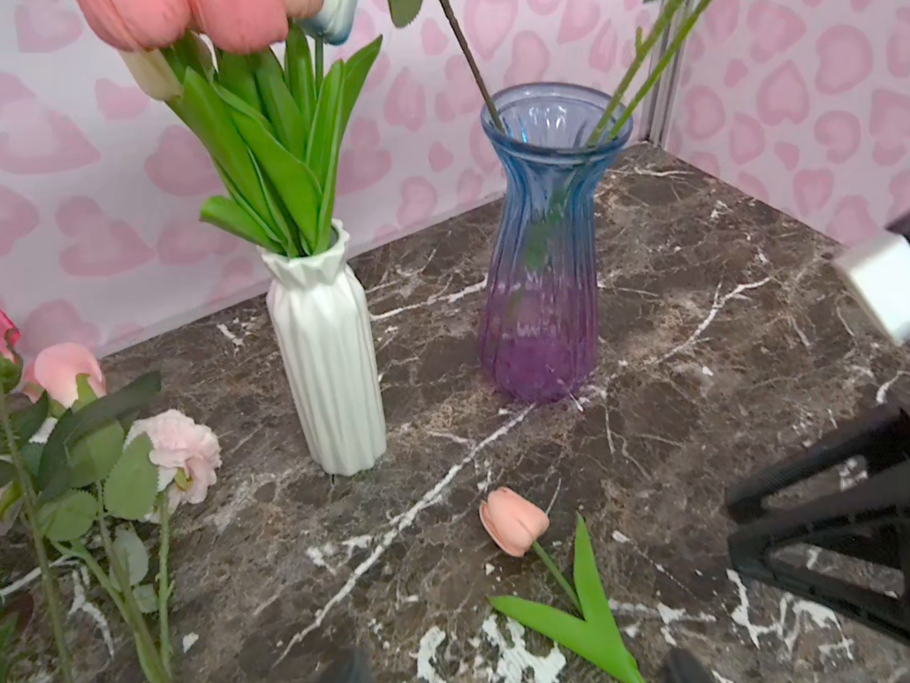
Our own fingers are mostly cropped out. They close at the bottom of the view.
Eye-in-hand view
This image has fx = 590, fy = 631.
Prompt: Operator question: is the white vase seen at [316, 301] to the gripper's left in this view?
Response: yes

Prompt: What distance along the pointing axis separates the jaws from the ruffled pink flower seen at [181, 441]? [centimetres]
Response: 28.6 centimeters

Prompt: Along the approach direction, how far is the white vase seen at [316, 301] past the fingertips? [centimetres]
Response: 26.2 centimeters

